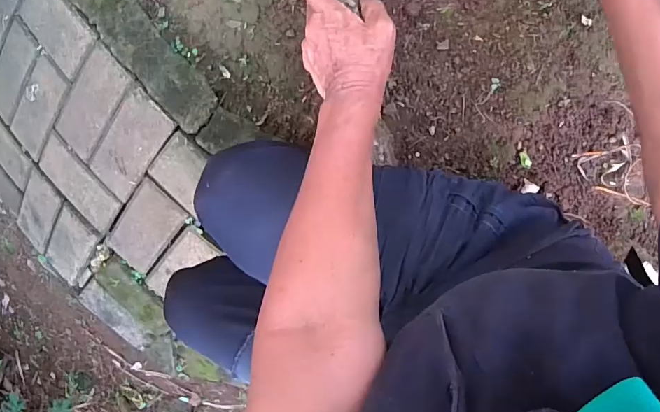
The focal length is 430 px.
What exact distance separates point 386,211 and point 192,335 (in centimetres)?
32.1

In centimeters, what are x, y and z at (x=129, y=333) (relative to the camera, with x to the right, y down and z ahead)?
(-49.3, 30.2, 92.1)

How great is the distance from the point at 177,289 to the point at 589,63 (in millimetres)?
609

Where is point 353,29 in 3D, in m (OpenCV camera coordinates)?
(0.016, -0.154, 0.356)

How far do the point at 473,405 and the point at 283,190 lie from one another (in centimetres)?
26.2

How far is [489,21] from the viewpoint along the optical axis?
44.1cm

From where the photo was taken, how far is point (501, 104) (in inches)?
19.47

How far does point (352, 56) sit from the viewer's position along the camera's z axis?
0.362 metres

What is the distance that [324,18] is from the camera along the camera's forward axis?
0.356 metres

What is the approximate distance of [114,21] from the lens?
0.599 m

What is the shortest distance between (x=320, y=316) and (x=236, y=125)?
490mm

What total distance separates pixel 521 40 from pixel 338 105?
257 mm

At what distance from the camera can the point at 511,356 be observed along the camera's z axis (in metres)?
0.198

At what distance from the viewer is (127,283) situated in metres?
0.843

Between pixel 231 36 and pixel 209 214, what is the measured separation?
1.200ft

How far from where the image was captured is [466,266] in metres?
0.382

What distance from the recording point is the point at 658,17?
22.3cm

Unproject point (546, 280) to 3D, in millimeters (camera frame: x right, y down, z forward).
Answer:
(127, 46, 230)
